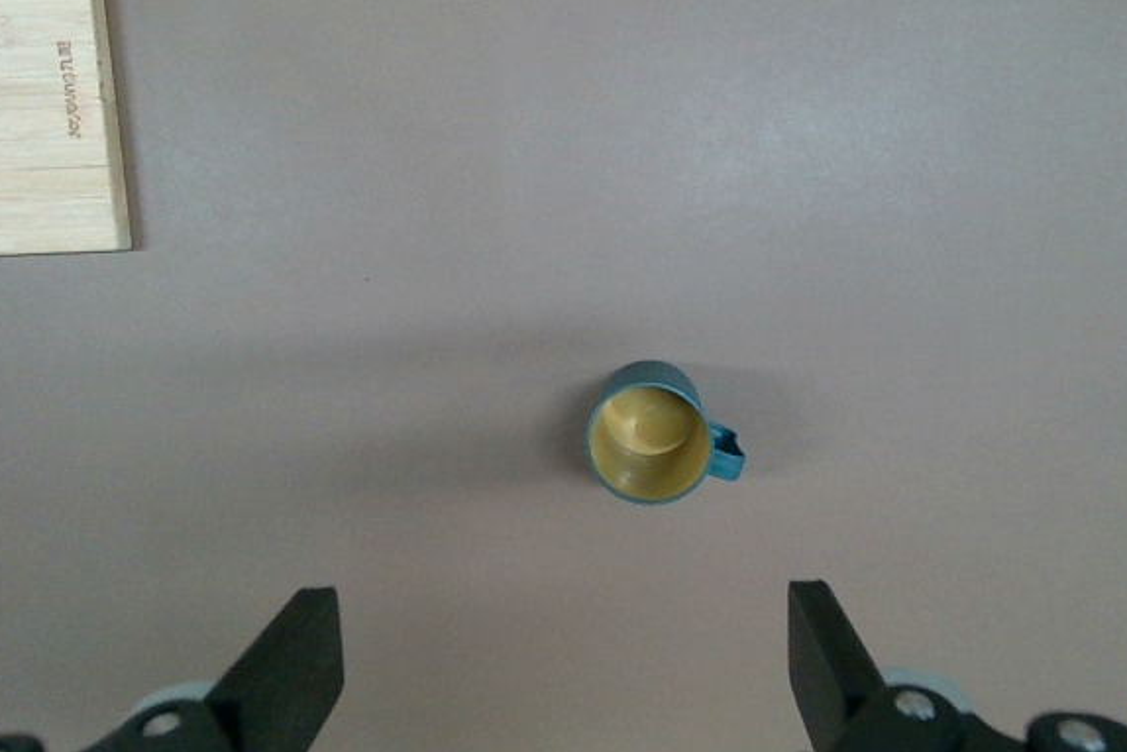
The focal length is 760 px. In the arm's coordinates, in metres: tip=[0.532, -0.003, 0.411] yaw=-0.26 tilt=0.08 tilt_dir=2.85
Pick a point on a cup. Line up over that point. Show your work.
Cup: pixel (650, 440)
Going straight down, the gripper lands at: (642, 332)
Error right in the picture ≈ 0.007 m
Error up in the picture ≈ -0.084 m
Picture right, in the arm's axes = (cos(yaw), sin(yaw)) = (cos(-0.26), sin(-0.26)) = (0.966, -0.257)
Picture up, in the arm's axes = (-sin(yaw), cos(yaw)) = (0.257, 0.966)
Move = error right · picture right + error up · picture up = 0.007 · (0.966, -0.257) + (-0.084) · (0.257, 0.966) = (-0.015, -0.083) m
Goal = tip + move = (0.532, -0.003) + (-0.015, -0.083) = (0.517, -0.086) m
Distance to move = √((-0.015)² + (-0.083)²) = 0.084 m
Already lined up (within 0.02 m)? 0.084 ≥ 0.02, so no
